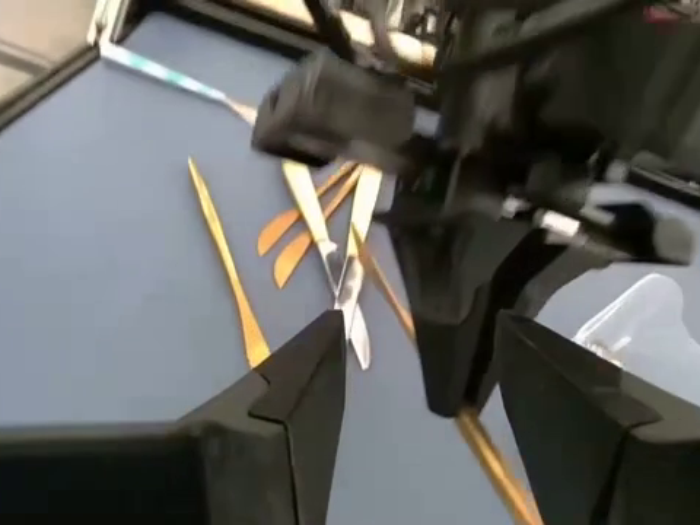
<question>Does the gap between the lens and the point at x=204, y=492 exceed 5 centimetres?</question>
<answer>Nope.</answer>
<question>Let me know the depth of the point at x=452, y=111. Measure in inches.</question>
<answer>Approximately 6.3 inches.</answer>
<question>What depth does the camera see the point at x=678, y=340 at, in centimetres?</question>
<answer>33.8 centimetres.</answer>
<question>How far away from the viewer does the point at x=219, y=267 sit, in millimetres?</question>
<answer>The point at x=219, y=267 sits about 337 millimetres away.</answer>
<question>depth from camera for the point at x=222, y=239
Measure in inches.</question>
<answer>13.7 inches, roughly.</answer>
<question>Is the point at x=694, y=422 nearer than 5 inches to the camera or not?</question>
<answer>Yep.</answer>
